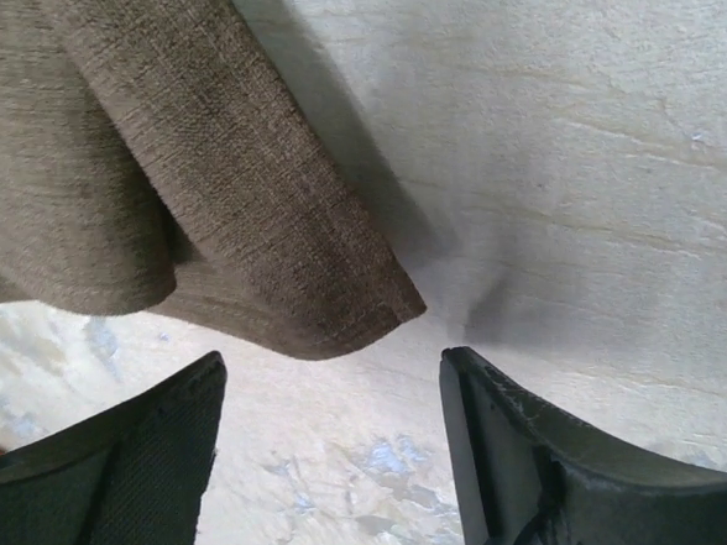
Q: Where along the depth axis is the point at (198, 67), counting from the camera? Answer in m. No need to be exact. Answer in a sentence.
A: From the look of it, the point at (198, 67) is 0.11 meters from the camera.
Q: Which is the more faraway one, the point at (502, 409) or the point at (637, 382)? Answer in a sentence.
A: Of the point at (502, 409) and the point at (637, 382), the camera is farther from the point at (637, 382).
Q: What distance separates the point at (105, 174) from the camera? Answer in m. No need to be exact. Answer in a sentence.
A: In this image, the depth of the point at (105, 174) is roughly 0.13 meters.
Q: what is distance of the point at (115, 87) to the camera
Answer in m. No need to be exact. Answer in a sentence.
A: In camera coordinates, the point at (115, 87) has a depth of 0.11 meters.
